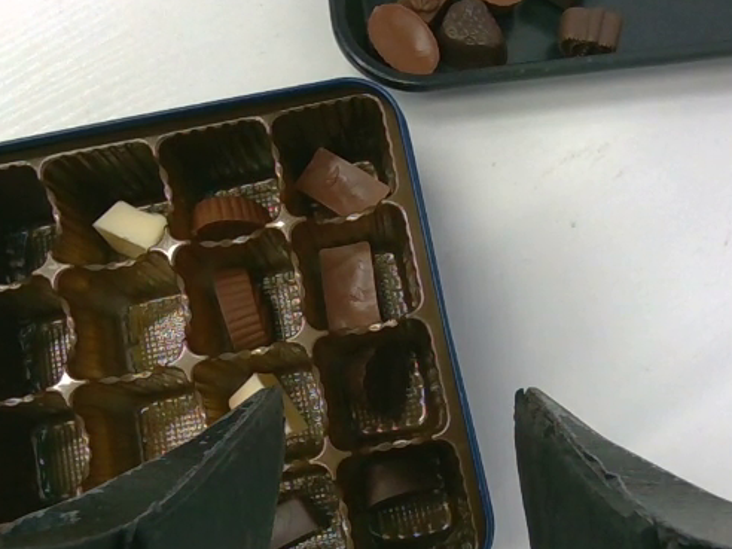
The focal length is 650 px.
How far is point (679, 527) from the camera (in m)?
0.070
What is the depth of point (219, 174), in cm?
25.9
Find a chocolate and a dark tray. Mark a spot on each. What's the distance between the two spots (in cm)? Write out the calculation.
Chocolate: at (348, 277), depth ≈ 24.9 cm
Dark tray: at (711, 12), depth ≈ 30.1 cm
Difference in the image plane ≈ 21.1 cm
Depth difference = 30.1 − 24.9 = 5.2 cm
Total distance = √(difference in the image plane² + depth difference²) = √(21.1² + 5.2²) = 21.7 cm
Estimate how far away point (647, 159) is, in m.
0.289
